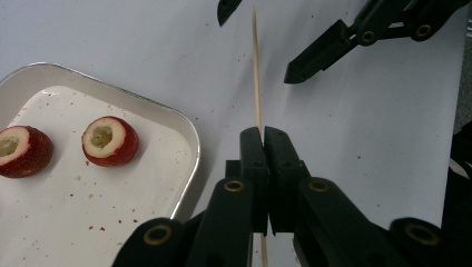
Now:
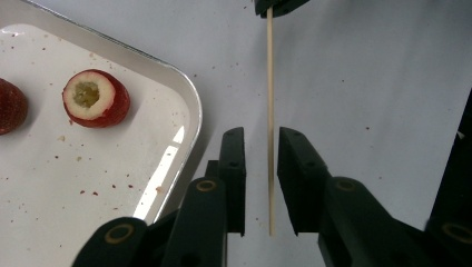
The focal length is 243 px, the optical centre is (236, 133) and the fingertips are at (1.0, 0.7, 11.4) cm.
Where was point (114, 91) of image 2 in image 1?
[124, 133]
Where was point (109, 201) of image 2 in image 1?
[114, 236]
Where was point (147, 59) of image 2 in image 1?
[154, 105]
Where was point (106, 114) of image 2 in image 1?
[116, 152]
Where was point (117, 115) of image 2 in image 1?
[126, 153]
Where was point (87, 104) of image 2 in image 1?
[102, 145]
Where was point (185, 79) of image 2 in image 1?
[185, 120]
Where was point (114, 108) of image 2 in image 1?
[124, 147]
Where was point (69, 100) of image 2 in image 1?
[87, 142]
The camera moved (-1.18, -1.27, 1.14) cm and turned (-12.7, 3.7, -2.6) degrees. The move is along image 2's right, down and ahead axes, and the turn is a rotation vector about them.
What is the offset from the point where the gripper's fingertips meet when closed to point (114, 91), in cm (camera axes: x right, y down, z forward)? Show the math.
In image 1: (124, 133)
Lens distortion: small
With the camera's turn undone = (124, 133) rotated by (12.7, -3.7, 2.6) degrees = (102, 71)
Disparity in y = 71 - 91 = -20 px
Pixels from centre = 71 - 133 = -62 px
Depth = (focal length × move down - pixels from centre × move ahead) / disparity = (243 × (-1.27) - (-62) × 1.14) / (-20) = (-308.61 - (-70.68)) / (-20) = -237.93 / (-20) = 11.9 cm
Right of the camera = (x - centre x) × depth / focal length = (114 - 236) × 11.9 / 243 = -6.0 cm
Down from the camera = (y - centre y) × depth / focal length = (91 - 133) × 11.9 / 243 = -2.1 cm
From the fingertips = (right, down, depth) - fingertips = (-6.0, -2.1, 11.9) - (1.0, 0.7, 11.4) = (-7.0, -2.8, 0.5) cm
Would closing now pinch that exact spot? no
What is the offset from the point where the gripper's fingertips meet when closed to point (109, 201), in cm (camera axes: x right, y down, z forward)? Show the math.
In image 1: (114, 236)
Lens distortion: small
With the camera's turn undone = (114, 236) rotated by (12.7, -3.7, 2.6) degrees = (99, 174)
Disparity in y = 174 - 201 = -27 px
Pixels from centre = 174 - 133 = 41 px
Depth = (focal length × move down - pixels from centre × move ahead) / disparity = (243 × (-1.27) - 41 × 1.14) / (-27) = (-308.61 - 46.74) / (-27) = -355.35 / (-27) = 13.2 cm
Right of the camera = (x - centre x) × depth / focal length = (109 - 236) × 13.2 / 243 = -6.9 cm
Down from the camera = (y - centre y) × depth / focal length = (201 - 133) × 13.2 / 243 = 3.7 cm
From the fingertips = (right, down, depth) - fingertips = (-6.9, 3.7, 13.2) - (1.0, 0.7, 11.4) = (-7.9, 3.0, 1.8) cm
Would closing now pinch that exact spot? no
